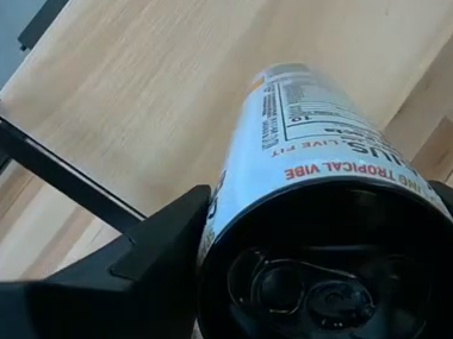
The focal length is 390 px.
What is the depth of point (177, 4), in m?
0.226
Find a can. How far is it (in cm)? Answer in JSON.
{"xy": [332, 252], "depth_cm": 7.4}
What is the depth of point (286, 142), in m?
0.088
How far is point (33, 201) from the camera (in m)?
0.367
